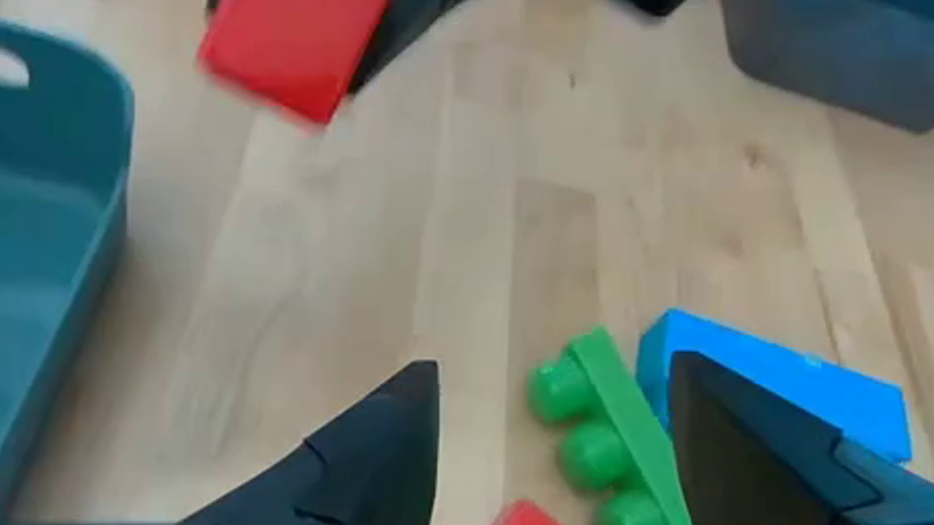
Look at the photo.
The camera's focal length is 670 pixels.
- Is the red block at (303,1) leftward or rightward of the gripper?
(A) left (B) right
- A
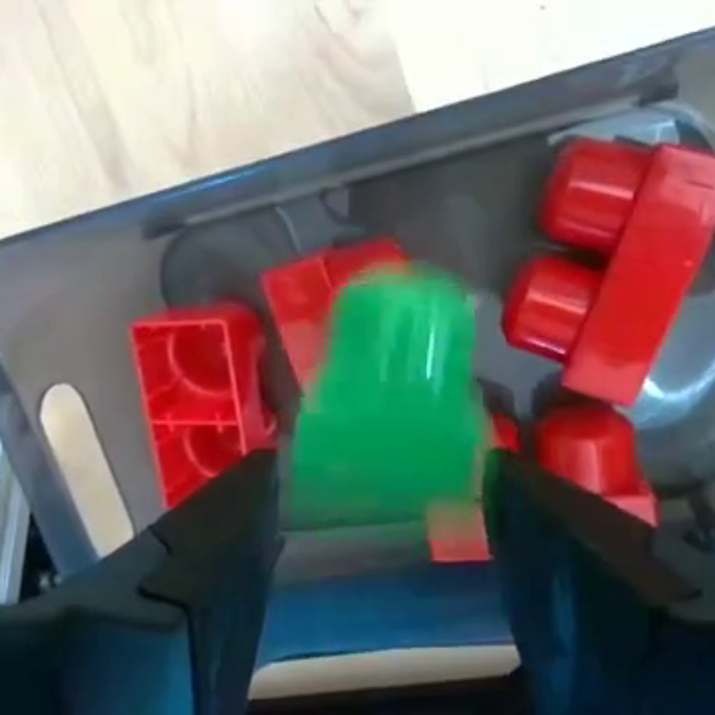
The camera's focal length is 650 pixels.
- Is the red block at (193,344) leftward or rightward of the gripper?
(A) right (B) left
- B
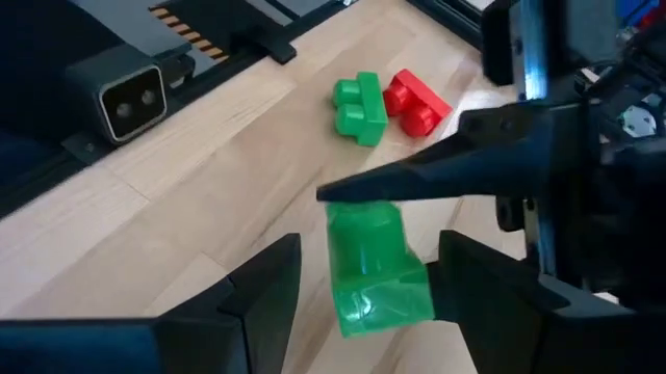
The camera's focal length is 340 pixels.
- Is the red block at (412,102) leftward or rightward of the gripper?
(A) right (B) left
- A
